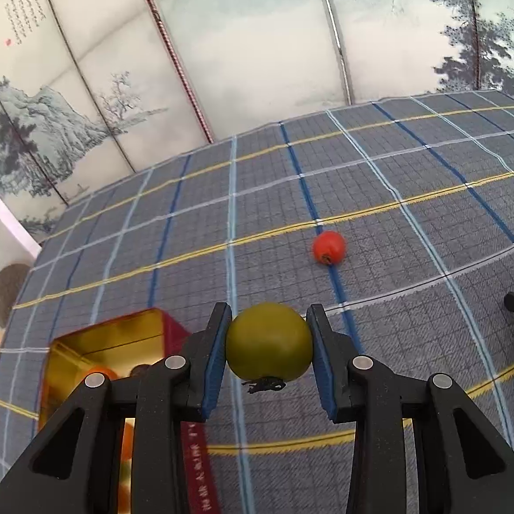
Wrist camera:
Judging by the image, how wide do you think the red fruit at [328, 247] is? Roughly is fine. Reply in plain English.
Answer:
roughly 0.03 metres
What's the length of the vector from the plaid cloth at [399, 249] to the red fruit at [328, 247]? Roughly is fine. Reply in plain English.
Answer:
About 0.08 metres, straight-line.
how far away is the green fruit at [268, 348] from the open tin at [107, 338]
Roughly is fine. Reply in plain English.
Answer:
Approximately 0.24 metres.
